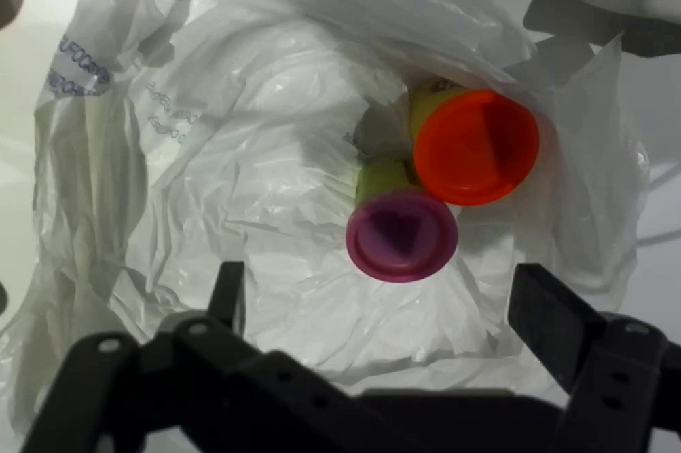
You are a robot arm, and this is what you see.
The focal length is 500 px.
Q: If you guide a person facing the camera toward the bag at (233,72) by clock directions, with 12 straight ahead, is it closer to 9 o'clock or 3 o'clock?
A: 3 o'clock.
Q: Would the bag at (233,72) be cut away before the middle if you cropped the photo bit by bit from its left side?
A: Yes.
